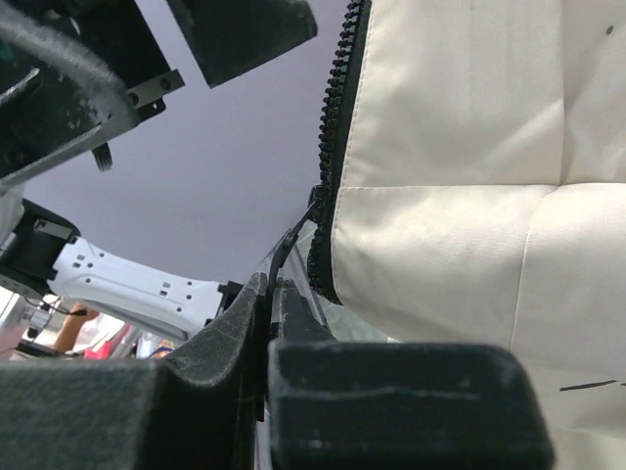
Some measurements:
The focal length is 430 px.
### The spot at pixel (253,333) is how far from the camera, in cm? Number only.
9.4

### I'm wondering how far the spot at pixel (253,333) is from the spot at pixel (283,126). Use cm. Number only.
66.5

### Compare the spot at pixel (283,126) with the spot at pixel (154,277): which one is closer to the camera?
spot at pixel (154,277)

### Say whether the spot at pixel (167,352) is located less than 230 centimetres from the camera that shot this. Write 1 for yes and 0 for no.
1

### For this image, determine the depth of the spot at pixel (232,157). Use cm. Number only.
72.7

